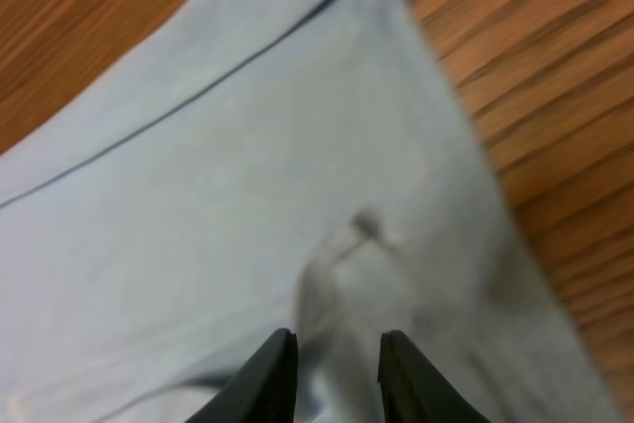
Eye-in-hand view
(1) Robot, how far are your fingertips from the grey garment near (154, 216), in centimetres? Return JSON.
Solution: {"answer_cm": 10.7}
